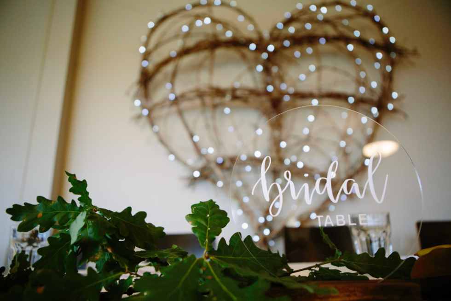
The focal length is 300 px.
<question>Need the closer of the glass tumbler near (x=371, y=233) and the leaf stem near (x=309, y=267) to the camera.</question>
<answer>leaf stem</answer>
<question>Based on this photo, what's the distance between the glass tumbler near (x=371, y=233) and the leaf stem near (x=309, y=267)? [cm] Leave out the unit.</question>
<answer>22.9</answer>
<question>How far away does the surface at (x=311, y=196) sit from the point where this was shot? [cm] Leave out the unit.</question>
<answer>56.6</answer>
<question>What is the distance between the surface at (x=323, y=211) and the green oak leaf near (x=378, y=264), measured point to point? [cm] Leave out the unit.</question>
<answer>15.9</answer>
<question>Please determine how far apart the surface at (x=284, y=204) and the surface at (x=377, y=234) are. [cm] Leave out the unit.</question>
<answer>17.3</answer>
<question>What's the camera depth reading for the green oak leaf near (x=378, y=264)? [cm] Leave out the unit.</question>
<answer>41.9</answer>
<question>the depth at the surface at (x=323, y=211)? [cm] Leave out the unit.</question>
<answer>56.9</answer>
